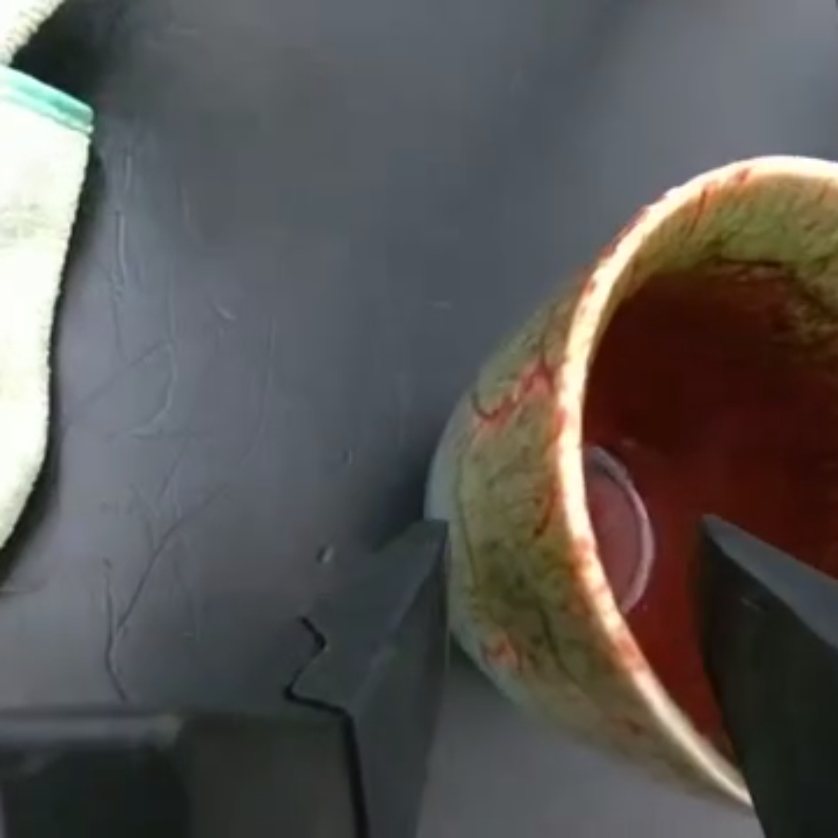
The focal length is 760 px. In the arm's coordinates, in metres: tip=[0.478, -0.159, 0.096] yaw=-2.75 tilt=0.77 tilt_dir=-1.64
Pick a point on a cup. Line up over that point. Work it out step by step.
Cup: at (785, 375)
Going straight down, the gripper lands at: (393, 611)
Offset right in the image ≈ 0.065 m
Offset up in the image ≈ 0.048 m
Image right, in the arm's axes = (cos(yaw), sin(yaw)) = (cos(-2.75), sin(-2.75)) = (-0.924, -0.382)
Image up, in the arm's axes = (-sin(yaw), cos(yaw)) = (0.382, -0.924)
Move = offset right × image right + offset up × image up = 0.065 × (-0.924, -0.382) + 0.048 × (0.382, -0.924) = (-0.042, -0.069) m
Target = tip + move = (0.478, -0.159) + (-0.042, -0.069) = (0.436, -0.228) m
Length of the move = √((-0.042)² + (-0.069)²) = 0.081 m
Lined up before the move (within 0.02 m)? 0.081 ≥ 0.02, so no
